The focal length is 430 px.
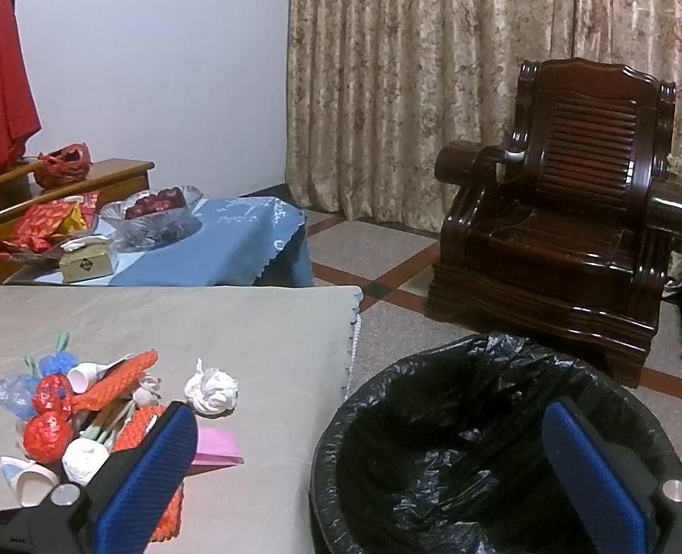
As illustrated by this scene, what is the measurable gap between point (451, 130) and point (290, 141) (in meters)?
1.143

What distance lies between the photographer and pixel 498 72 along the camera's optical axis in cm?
180.0

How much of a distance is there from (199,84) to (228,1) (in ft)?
1.820

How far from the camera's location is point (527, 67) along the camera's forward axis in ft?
5.144

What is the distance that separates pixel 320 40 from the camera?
7.732 feet

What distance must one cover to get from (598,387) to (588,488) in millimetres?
392

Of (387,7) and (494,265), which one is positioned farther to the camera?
(387,7)

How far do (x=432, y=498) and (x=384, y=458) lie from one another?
8.7cm

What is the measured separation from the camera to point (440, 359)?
46.1 centimetres

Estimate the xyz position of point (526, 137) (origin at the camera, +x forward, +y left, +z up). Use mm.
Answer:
(1639, -782, 597)

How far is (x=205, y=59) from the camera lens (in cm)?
210.4

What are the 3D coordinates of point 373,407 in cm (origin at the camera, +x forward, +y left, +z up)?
(41.5, -3.1, -13.1)

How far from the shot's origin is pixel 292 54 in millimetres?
2524

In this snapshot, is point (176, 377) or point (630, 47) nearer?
point (176, 377)

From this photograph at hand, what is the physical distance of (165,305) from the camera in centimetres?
67.4

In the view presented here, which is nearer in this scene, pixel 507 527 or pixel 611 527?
pixel 611 527

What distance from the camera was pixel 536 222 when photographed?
4.826 ft

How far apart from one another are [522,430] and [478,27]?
2035mm

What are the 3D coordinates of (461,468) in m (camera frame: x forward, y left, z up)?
(0.462, -0.141, -0.229)

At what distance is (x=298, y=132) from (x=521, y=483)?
103.59 inches

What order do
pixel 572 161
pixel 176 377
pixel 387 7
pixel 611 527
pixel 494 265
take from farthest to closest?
pixel 387 7 > pixel 572 161 > pixel 494 265 > pixel 176 377 > pixel 611 527

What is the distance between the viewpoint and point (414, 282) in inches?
72.00

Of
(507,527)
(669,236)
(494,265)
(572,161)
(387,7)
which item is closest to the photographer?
(507,527)
